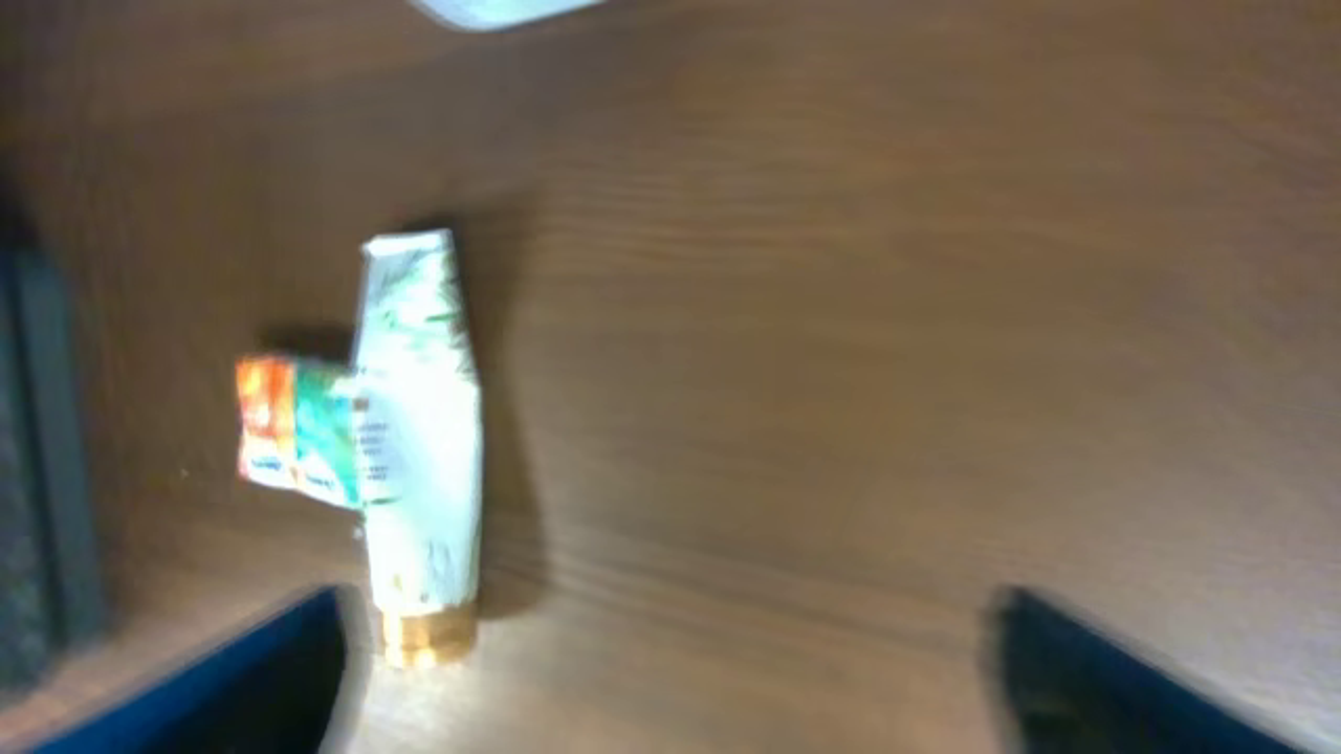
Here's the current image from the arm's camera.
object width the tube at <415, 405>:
5.9 centimetres
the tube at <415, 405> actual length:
21.1 centimetres
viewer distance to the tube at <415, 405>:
32.8 centimetres
